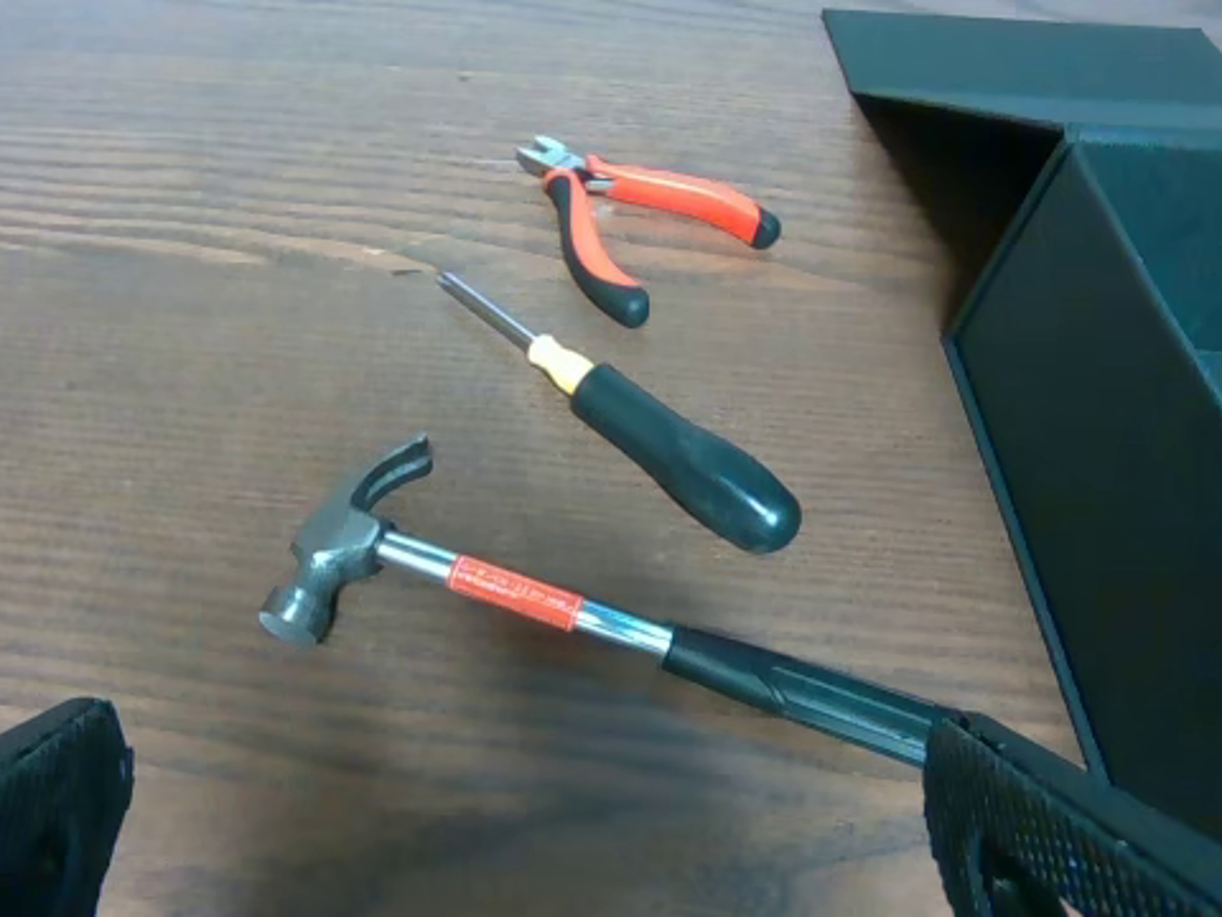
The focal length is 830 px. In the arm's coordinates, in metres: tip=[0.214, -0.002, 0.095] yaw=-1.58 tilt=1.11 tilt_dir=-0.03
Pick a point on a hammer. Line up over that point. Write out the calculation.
Hammer: pixel (350, 546)
Where the gripper would land: (512, 909)
Gap right in the picture: about -0.045 m
Gap up in the picture: about 0.083 m
Picture right, in the arm's axes = (cos(yaw), sin(yaw)) = (cos(-1.58), sin(-1.58)) = (-0.009, -1.000)
Picture up, in the arm's axes = (-sin(yaw), cos(yaw)) = (1.000, -0.009)
Move = gap right * picture right + gap up * picture up = -0.045 * (-0.009, -1.000) + 0.083 * (1.000, -0.009) = (0.083, 0.044) m
Target = tip + move = (0.214, -0.002) + (0.083, 0.044) = (0.297, 0.042) m
Distance to move = sqrt(0.083^2 + 0.044^2) = 0.094 m
Lined up to begin with (within 0.02 m)? 0.094 >= 0.02, so no
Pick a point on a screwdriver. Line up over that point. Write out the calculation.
Screwdriver: pixel (706, 472)
Where the gripper would land: (512, 909)
Gap right in the picture: about 0.051 m
Gap up in the picture: about 0.107 m
Picture right, in the arm's axes = (cos(yaw), sin(yaw)) = (cos(-1.58), sin(-1.58)) = (-0.009, -1.000)
Picture up, in the arm's axes = (-sin(yaw), cos(yaw)) = (1.000, -0.009)
Move = gap right * picture right + gap up * picture up = 0.051 * (-0.009, -1.000) + 0.107 * (1.000, -0.009) = (0.107, -0.052) m
Target = tip + move = (0.214, -0.002) + (0.107, -0.052) = (0.321, -0.054) m
Distance to move = sqrt(0.107^2 + (-0.052)^2) = 0.119 m
Lined up to begin with (within 0.02 m)? 0.119 >= 0.02, so no
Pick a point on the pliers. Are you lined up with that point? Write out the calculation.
Pliers: pixel (581, 177)
Where the gripper would land: (512, 909)
Gap right in the picture: about 0.021 m
Gap up in the picture: about 0.252 m
Picture right, in the arm's axes = (cos(yaw), sin(yaw)) = (cos(-1.58), sin(-1.58)) = (-0.009, -1.000)
Picture up, in the arm's axes = (-sin(yaw), cos(yaw)) = (1.000, -0.009)
Move = gap right * picture right + gap up * picture up = 0.021 * (-0.009, -1.000) + 0.252 * (1.000, -0.009) = (0.252, -0.023) m
Target = tip + move = (0.214, -0.002) + (0.252, -0.023) = (0.466, -0.025) m
Distance to move = sqrt(0.252^2 + (-0.023)^2) = 0.253 m
Lined up (within 0.02 m)? 0.253 >= 0.02, so no
